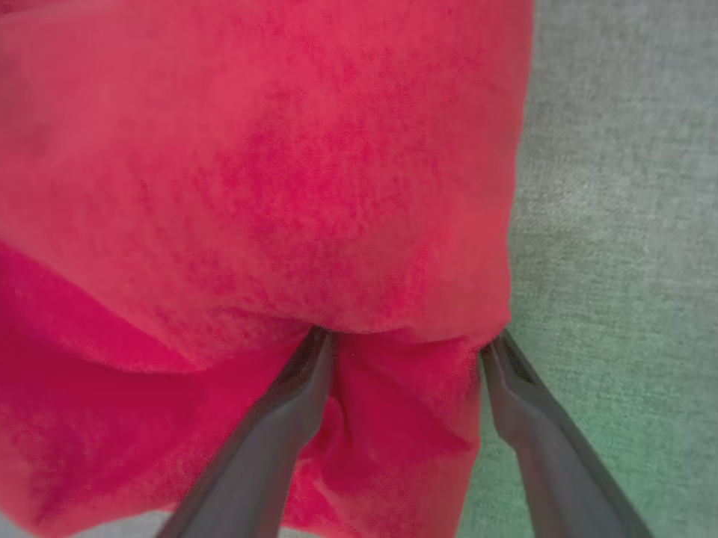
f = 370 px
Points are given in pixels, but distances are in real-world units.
Operator: Measure how far point (650, 258) and point (651, 155) are from each other.
Robot: 2.5 cm
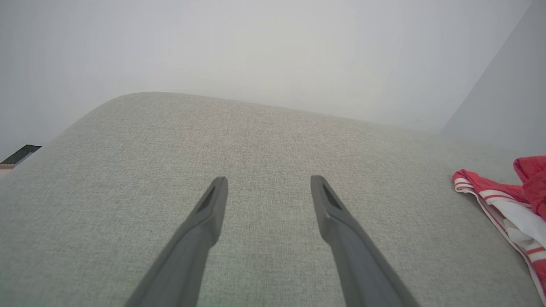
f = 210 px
Operator: Measure how far point (50, 33) and point (481, 15) are from each other.
Robot: 107.9 cm
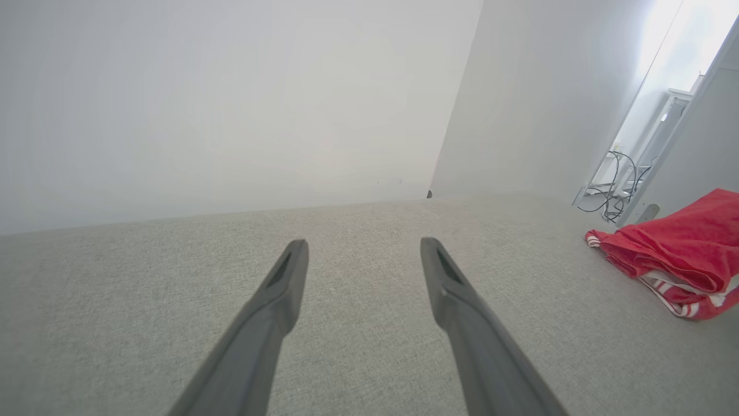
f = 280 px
Operator: Measure how far point (217, 199) and point (516, 309) are from each other.
Robot: 49.8 cm
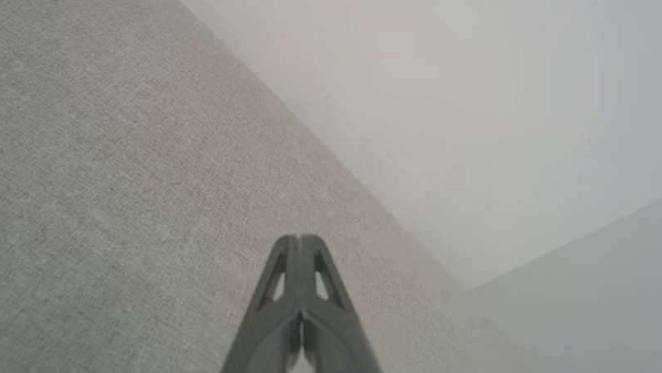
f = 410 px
Operator: Measure how far point (336, 38) and point (149, 59) are from each other.
Robot: 35.8 cm
